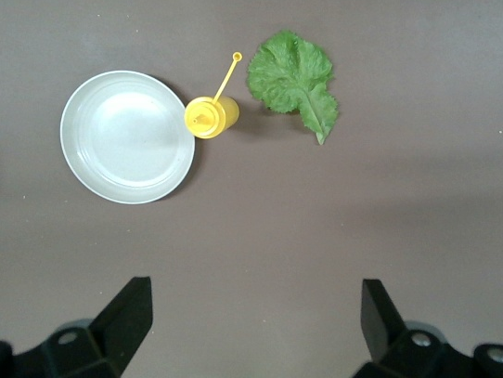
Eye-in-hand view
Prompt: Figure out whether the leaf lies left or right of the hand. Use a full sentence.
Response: Horizontally, the leaf is offset from the gripper to the right.

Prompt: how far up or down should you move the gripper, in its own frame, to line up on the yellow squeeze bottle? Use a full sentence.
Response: The gripper's vertical error to the yellow squeeze bottle, expressed in its own frame, is 7.7 centimeters up.

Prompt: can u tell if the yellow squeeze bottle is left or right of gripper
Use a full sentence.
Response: The yellow squeeze bottle is positioned to the gripper's left.

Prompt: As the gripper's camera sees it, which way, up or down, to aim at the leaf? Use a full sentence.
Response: In my own camera frame, to point at the leaf I have to go up.

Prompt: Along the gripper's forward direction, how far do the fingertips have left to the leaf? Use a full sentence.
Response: In the gripper's forward direction, the gap from the tips to the leaf measures 37.2 centimeters.

